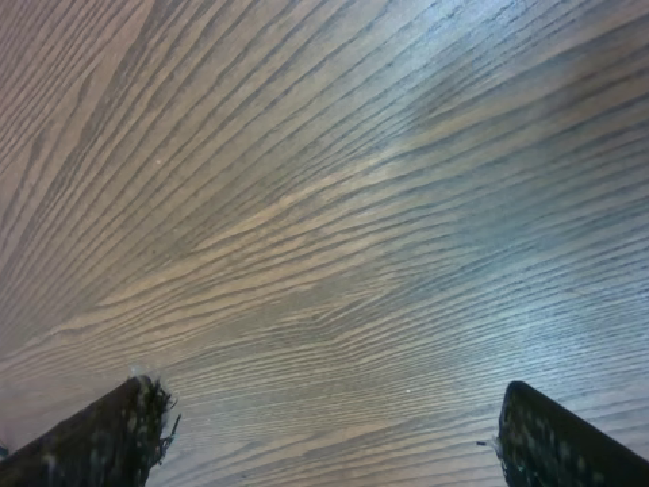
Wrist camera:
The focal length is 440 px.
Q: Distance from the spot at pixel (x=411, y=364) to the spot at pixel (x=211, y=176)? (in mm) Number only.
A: 163
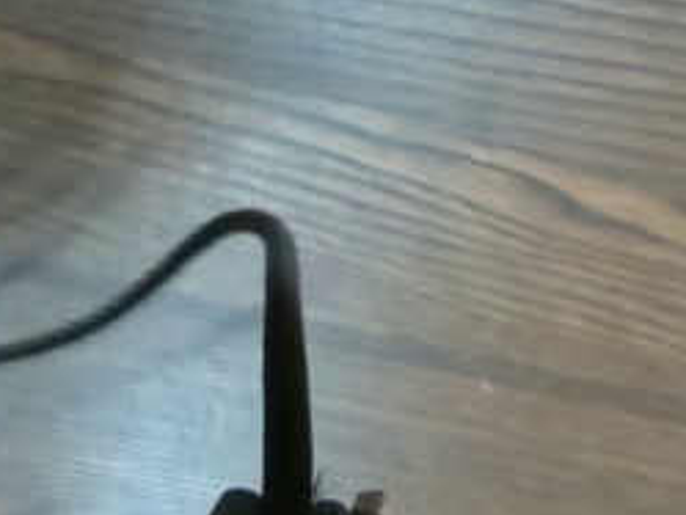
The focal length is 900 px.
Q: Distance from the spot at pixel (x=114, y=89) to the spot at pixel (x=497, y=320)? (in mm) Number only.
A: 152
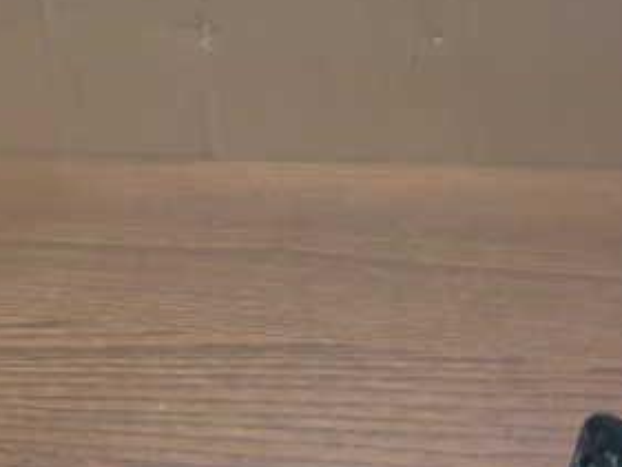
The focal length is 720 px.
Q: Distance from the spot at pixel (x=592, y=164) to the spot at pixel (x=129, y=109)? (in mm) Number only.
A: 400
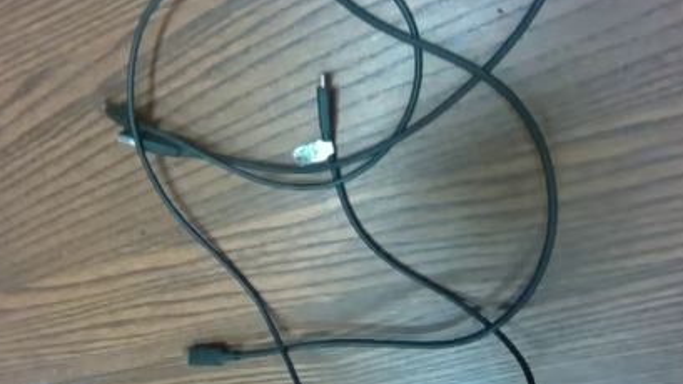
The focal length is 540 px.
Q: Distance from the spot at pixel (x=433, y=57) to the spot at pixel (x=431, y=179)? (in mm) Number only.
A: 59
